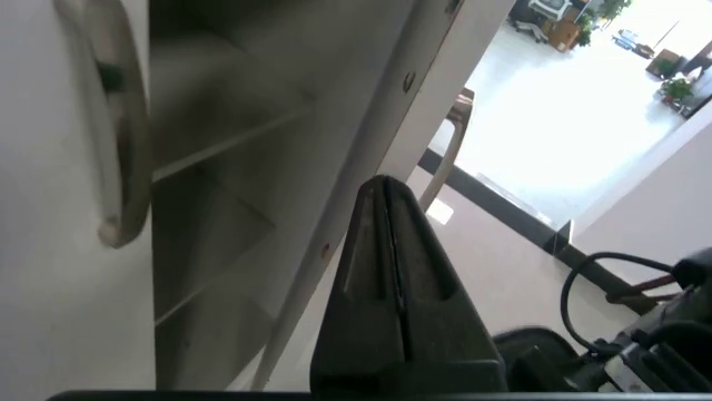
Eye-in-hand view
**What's the z-distance of pixel (671, 224) from the camera? A rough figure will do. Reply in plain English.**
The camera's distance to pixel (671, 224) comes out to 1187 mm.

**Estimate how far from the lens pixel (575, 247) is. A rough figure will do. Reply in plain English.**
The camera depth at pixel (575, 247) is 1415 mm.

**Checking: how far is pixel (671, 224) from pixel (575, 247)? A rough figure will do. Reply in plain English.**
The 3D distance between pixel (671, 224) and pixel (575, 247) comes to 308 mm.

